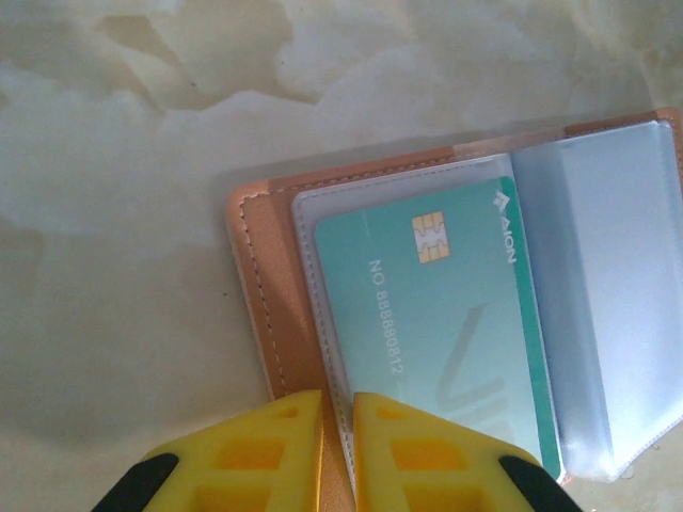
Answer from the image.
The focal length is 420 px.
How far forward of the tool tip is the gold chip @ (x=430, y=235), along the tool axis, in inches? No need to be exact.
1

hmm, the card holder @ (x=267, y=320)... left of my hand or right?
left

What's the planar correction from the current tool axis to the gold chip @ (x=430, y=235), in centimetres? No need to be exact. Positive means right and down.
[+2, -3]

